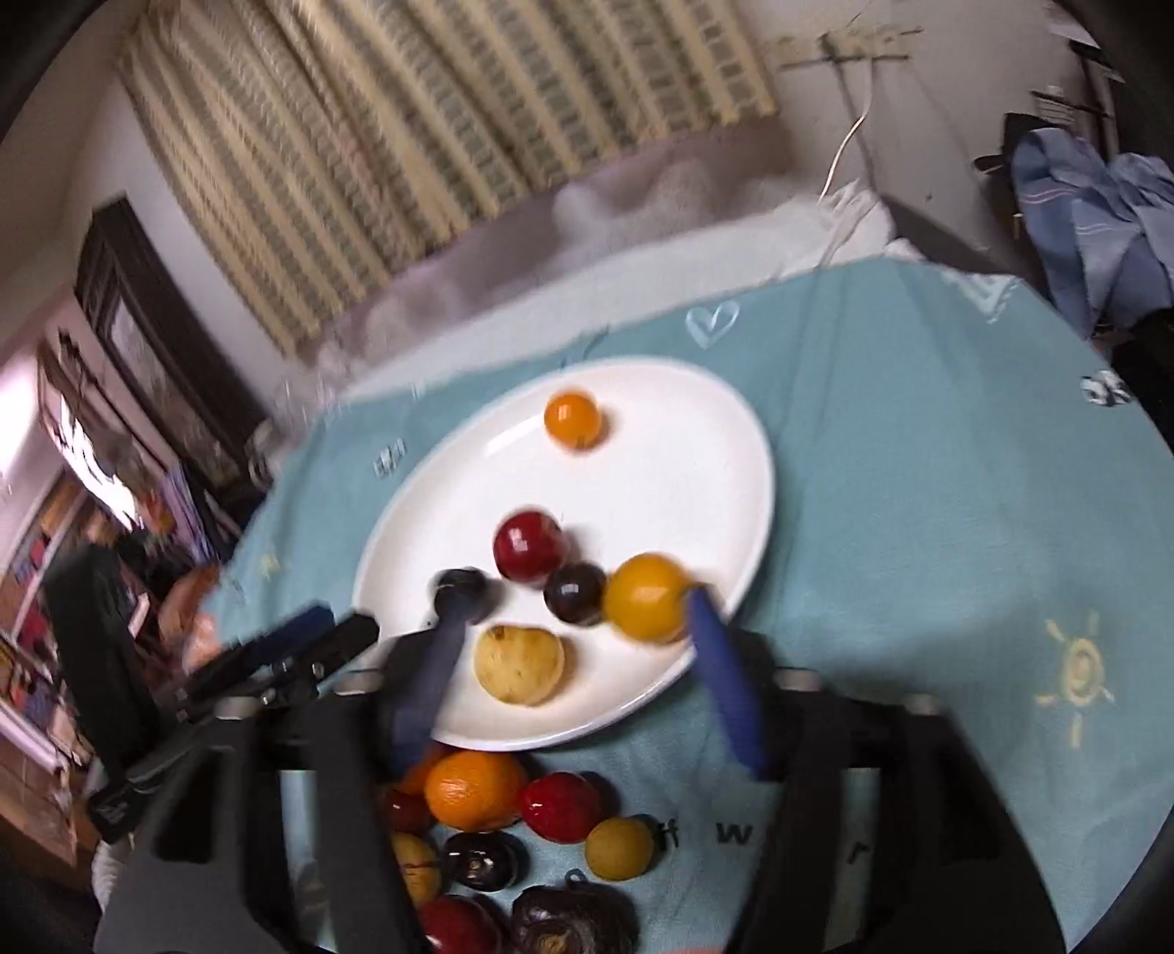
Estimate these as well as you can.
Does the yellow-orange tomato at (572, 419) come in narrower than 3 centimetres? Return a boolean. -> False
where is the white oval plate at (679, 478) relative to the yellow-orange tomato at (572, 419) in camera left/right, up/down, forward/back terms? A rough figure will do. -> 6 centimetres right / 4 centimetres down / 4 centimetres back.
